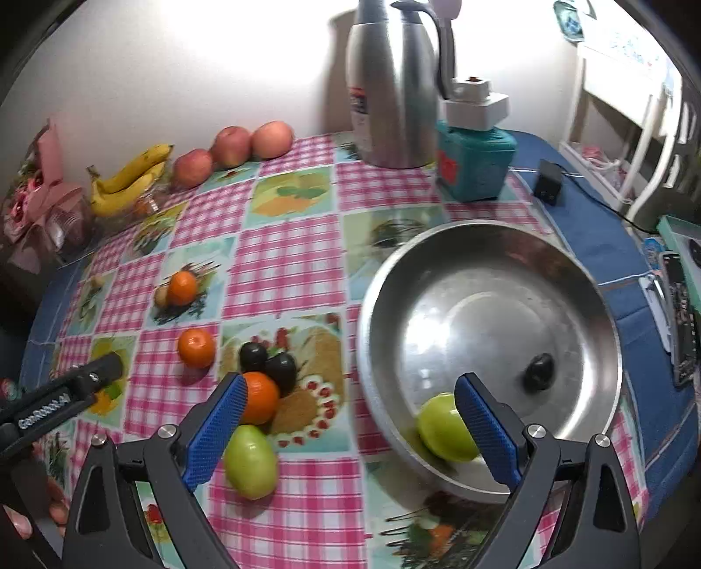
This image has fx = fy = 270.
The checked fruit-print tablecloth @ x=285, y=262: how much farther than point x=222, y=335?
Answer: 1.4 in
Give an estimate of the distance between the steel thermos jug @ x=389, y=88 and the orange mandarin @ x=259, y=397.
Answer: 13.9 in
Is the green fruit @ x=443, y=427 or point x=347, y=154 the nearer one?
Answer: The green fruit @ x=443, y=427
Which is at less depth: the steel thermos jug @ x=389, y=88 or the orange mandarin @ x=259, y=397?
Answer: The orange mandarin
What's the camera's distance to point x=340, y=453?
Answer: 6.6 in
